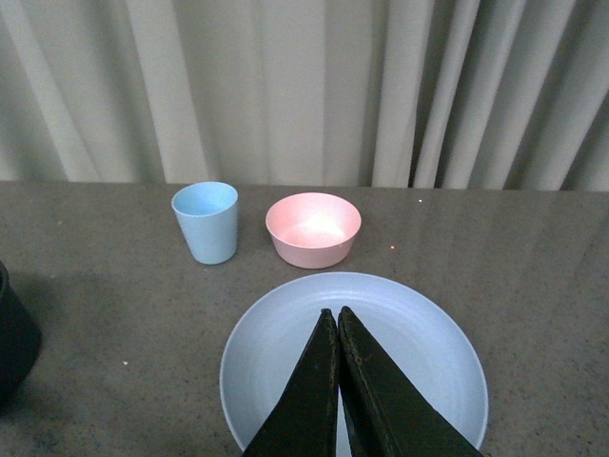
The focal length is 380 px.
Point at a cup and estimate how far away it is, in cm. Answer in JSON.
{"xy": [204, 207], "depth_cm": 47.8}
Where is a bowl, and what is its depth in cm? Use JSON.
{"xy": [314, 226], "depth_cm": 52.5}
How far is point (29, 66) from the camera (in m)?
0.527
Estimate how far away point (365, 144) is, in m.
0.623
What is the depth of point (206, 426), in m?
0.312
